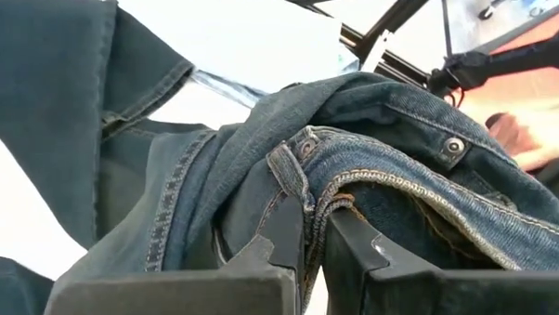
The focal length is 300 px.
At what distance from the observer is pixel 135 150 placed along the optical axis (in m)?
0.41

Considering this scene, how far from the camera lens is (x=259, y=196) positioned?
118mm

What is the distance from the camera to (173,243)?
0.421 feet

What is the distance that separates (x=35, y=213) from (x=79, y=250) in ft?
0.22

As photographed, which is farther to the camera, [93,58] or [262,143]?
[93,58]

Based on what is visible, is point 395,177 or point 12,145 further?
point 12,145

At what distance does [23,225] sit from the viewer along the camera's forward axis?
0.35 m

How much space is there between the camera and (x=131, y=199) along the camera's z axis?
0.39 m

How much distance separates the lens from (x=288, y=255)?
64 mm

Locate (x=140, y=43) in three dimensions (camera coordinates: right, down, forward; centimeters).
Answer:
(-22.0, -18.1, 47.6)

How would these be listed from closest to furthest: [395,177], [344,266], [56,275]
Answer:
[344,266] → [395,177] → [56,275]

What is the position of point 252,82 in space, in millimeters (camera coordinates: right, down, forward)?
(-50, -137, 549)

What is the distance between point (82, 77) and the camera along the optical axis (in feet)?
1.37

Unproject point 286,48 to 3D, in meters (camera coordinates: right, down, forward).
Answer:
(0.014, -0.220, 0.610)

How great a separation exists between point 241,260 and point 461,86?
814 mm

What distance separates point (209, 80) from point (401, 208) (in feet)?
1.53

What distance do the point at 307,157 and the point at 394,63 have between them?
29.42 inches

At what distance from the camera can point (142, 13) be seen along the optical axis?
51.8cm

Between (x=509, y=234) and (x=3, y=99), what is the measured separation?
0.52m

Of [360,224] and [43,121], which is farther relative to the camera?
[43,121]

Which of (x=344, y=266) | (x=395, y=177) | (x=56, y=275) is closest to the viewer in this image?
(x=344, y=266)

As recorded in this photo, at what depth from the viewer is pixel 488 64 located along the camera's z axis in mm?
643

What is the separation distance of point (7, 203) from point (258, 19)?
500mm
